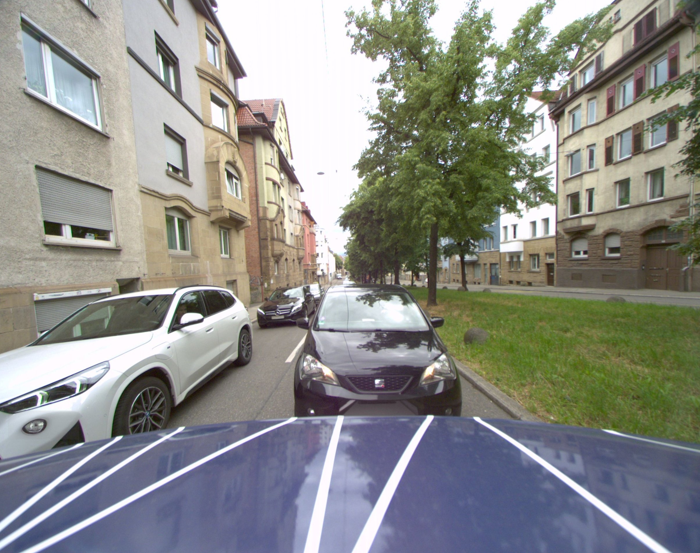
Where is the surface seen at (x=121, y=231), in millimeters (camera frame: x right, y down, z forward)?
(-6837, -1330, 7679)

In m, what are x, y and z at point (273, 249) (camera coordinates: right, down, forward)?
(-6.81, -2.30, 22.90)

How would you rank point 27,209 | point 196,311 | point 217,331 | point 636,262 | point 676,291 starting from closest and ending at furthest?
1. point 196,311
2. point 217,331
3. point 27,209
4. point 676,291
5. point 636,262

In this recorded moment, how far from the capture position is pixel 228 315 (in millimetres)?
4903

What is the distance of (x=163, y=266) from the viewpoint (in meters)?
9.40

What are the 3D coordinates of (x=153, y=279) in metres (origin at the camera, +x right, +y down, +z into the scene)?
(-6.78, 0.10, 8.83)

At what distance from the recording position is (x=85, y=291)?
639cm

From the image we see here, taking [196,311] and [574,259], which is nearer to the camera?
[196,311]

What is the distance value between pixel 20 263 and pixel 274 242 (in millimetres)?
17958

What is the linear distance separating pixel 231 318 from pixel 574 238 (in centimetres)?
2683

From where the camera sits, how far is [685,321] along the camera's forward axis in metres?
6.25

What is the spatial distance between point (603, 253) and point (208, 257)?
85.2 ft

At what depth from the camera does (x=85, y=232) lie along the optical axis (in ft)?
21.8

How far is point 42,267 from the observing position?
5539 mm

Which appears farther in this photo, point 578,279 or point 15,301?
point 578,279

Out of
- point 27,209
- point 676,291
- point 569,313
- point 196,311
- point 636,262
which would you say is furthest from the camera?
point 636,262

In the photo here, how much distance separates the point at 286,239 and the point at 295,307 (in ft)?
70.1

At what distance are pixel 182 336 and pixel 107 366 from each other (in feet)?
2.58

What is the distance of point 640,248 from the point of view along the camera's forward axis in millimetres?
17363

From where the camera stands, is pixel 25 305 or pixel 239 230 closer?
pixel 25 305

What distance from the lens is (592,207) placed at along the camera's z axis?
76.5 ft

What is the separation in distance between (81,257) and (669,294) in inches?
1024

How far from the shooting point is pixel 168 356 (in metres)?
2.98
